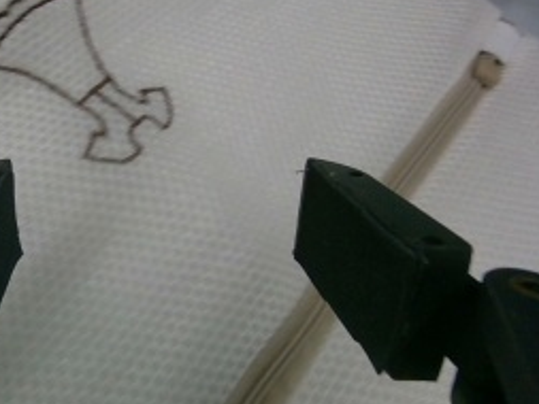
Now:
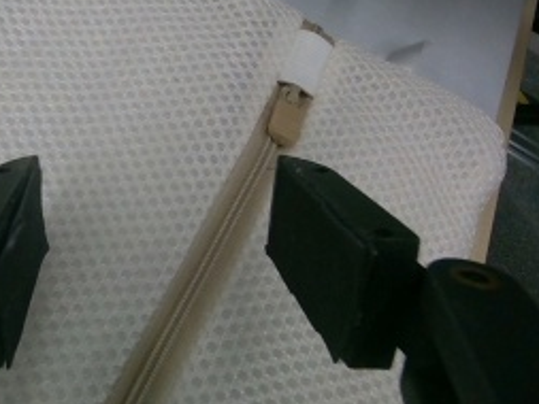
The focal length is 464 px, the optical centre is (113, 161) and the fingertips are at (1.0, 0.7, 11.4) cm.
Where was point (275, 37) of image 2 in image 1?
[476, 23]
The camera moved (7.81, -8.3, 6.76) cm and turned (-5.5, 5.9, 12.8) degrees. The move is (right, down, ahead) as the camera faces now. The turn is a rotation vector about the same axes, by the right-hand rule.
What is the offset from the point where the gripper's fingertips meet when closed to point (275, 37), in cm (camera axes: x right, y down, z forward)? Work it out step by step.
Same point in image 1: (476, 23)
Lens distortion: small
Corrected for the turn = (476, 23) rotated by (5.5, -5.9, -12.8) degrees = (375, -86)
Parallax in y = -86 - 37 = -123 px
Pixels from centre = -86 - 161 = -247 px
Depth = (focal length * move down - pixels from centre * move ahead) / parallax = (464 * (-8.3) - (-247) * 6.76) / (-123) = (-3851.2 - (-1669.72)) / (-123) = -2181.48 / (-123) = 17.7 cm
Right of the camera = (x - centre x) * depth / focal length = (275 - 113) * 17.7 / 464 = 6.2 cm
Down from the camera = (y - centre y) * depth / focal length = (37 - 161) * 17.7 / 464 = -4.7 cm
From the fingertips = (right, down, depth) - fingertips = (6.2, -4.7, 17.7) - (1.0, 0.7, 11.4) = (5.2, -5.4, 6.3) cm
Would closing now pinch that exact spot? no
